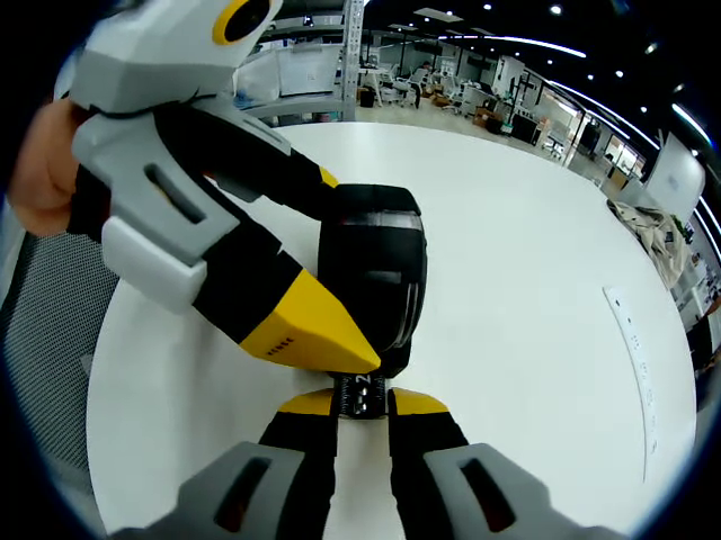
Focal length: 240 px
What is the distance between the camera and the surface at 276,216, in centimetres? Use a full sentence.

The distance from the camera to the surface at 276,216 is 21.6 centimetres.

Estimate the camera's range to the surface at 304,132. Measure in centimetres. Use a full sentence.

The distance from the camera to the surface at 304,132 comes out to 37.7 centimetres.

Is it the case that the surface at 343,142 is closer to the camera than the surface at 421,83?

yes

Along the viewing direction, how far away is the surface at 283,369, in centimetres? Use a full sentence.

The z-distance from the camera to the surface at 283,369 is 13.0 centimetres.

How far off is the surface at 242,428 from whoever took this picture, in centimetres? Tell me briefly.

The scene depth at the surface at 242,428 is 10.5 centimetres.

